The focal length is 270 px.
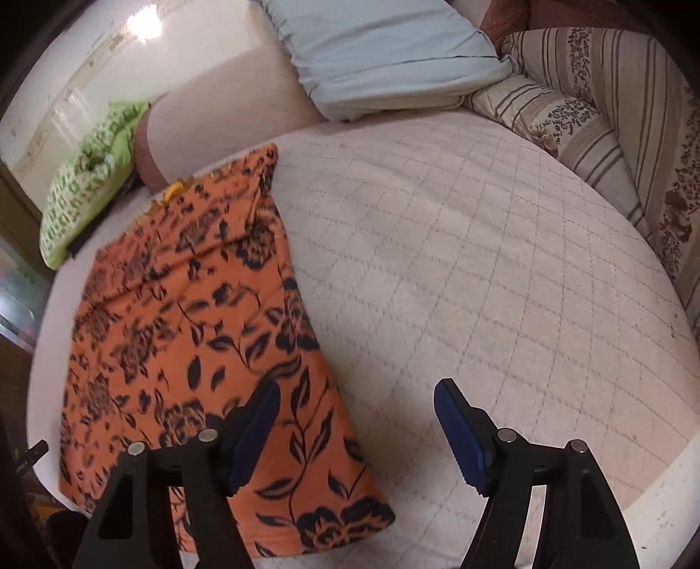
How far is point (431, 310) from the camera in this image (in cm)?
20.4

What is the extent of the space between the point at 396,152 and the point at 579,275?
0.27 metres

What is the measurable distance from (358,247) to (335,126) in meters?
0.32

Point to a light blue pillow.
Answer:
(385, 52)

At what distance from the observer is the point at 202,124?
16.69 inches

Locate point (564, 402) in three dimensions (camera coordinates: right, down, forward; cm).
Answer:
(15.4, 6.9, 14.4)

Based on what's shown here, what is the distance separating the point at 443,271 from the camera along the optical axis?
0.719ft

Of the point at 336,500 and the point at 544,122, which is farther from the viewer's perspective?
the point at 544,122

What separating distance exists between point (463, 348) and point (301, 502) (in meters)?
0.16

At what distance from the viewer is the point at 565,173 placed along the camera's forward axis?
25.2 centimetres

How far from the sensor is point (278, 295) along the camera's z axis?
0.24 metres

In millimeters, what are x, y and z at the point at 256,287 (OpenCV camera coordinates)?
(-94, -19, 253)

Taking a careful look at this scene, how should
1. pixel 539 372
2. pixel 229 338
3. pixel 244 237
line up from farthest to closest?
pixel 244 237
pixel 229 338
pixel 539 372

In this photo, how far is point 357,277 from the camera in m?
0.23

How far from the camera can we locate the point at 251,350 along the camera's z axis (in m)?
0.22

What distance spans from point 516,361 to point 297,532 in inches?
7.61

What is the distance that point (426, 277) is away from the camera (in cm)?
22.0

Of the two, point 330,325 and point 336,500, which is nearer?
point 336,500
